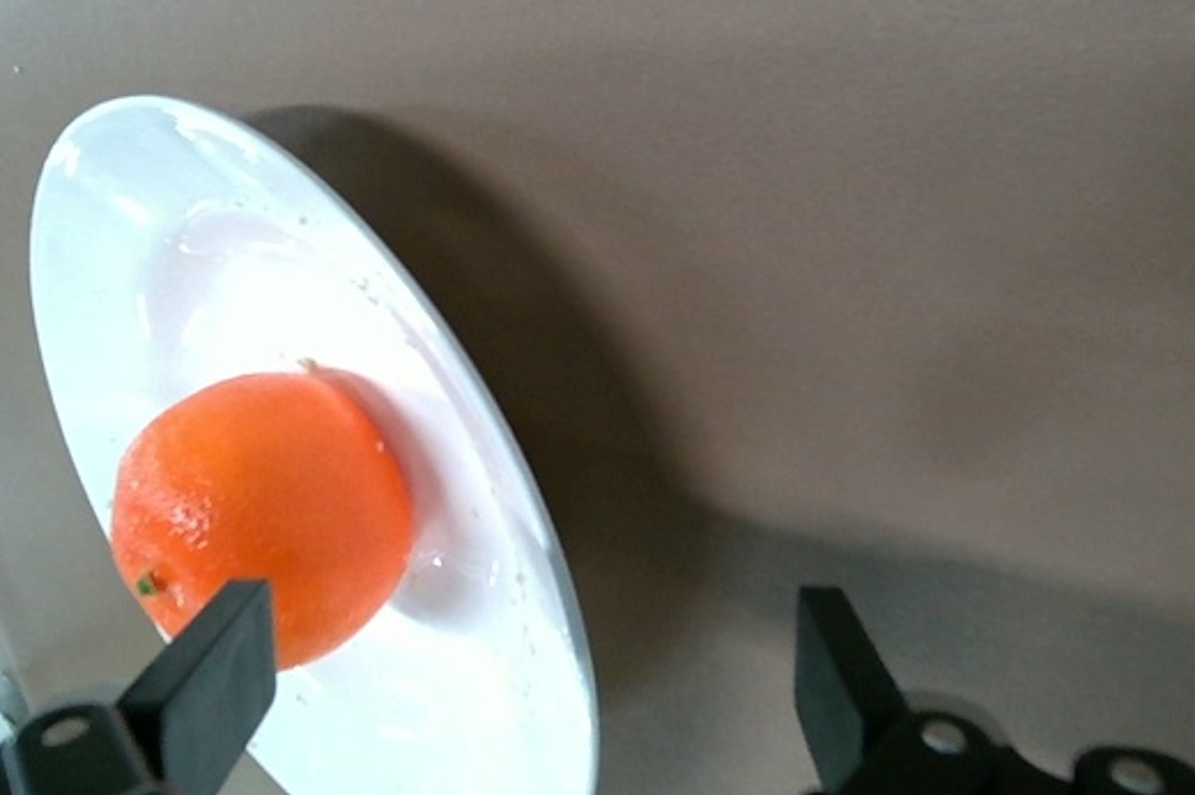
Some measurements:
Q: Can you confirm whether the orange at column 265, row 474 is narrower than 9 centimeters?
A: yes
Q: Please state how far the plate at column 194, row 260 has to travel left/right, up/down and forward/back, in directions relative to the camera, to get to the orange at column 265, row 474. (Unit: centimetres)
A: right 3.9 centimeters, down 5.1 centimeters and back 5.0 centimeters
